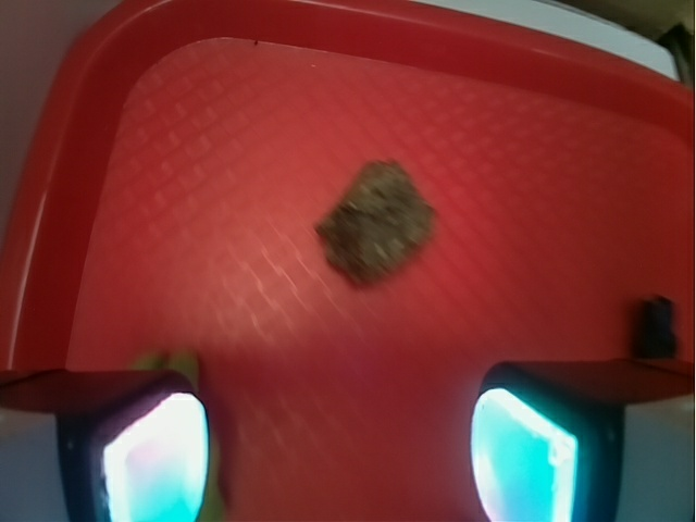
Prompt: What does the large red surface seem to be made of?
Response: Textured plastic

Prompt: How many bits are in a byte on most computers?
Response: Eight bits

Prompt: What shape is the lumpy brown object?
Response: It is an irregular, roughly rounded chunk with uneven edges.

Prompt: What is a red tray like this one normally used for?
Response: It is normally used for holding or carrying things.

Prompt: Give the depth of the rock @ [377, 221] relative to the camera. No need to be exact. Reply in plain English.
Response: 0.10 metres from the camera.

